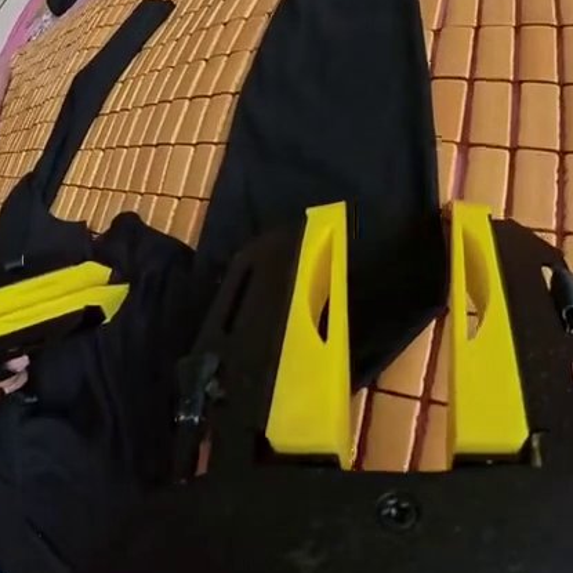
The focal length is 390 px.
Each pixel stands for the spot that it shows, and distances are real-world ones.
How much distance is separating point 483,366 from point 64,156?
458 mm

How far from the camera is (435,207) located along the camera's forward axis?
0.552 ft

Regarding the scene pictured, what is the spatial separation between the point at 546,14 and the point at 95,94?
44.0 cm

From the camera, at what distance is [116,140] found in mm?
342

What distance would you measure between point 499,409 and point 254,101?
0.793ft

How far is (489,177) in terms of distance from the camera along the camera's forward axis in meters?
0.158

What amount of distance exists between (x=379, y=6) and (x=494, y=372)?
0.248 m

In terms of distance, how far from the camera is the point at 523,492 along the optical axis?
1.79 inches

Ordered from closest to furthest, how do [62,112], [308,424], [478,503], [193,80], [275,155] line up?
[478,503], [308,424], [275,155], [193,80], [62,112]

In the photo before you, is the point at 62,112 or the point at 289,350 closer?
the point at 289,350

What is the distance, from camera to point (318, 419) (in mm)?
69

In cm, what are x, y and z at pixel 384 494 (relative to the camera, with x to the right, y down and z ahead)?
(1.2, 3.0, 5.1)

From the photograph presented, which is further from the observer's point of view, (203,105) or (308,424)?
(203,105)

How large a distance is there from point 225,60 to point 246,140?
0.097 m

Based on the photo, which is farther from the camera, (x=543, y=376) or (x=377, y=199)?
(x=377, y=199)

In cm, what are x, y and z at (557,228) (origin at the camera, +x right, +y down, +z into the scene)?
(11.6, -2.2, 13.9)

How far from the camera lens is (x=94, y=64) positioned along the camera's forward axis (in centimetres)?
40.1

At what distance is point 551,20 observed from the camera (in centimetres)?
14.6

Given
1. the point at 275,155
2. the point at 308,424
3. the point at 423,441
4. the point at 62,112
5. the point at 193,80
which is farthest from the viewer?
the point at 62,112

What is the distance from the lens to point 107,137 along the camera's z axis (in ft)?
1.172

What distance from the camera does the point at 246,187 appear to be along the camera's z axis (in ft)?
0.767

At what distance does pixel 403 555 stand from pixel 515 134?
0.181m

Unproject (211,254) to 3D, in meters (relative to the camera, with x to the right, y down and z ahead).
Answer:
(-0.045, -0.018, 0.236)
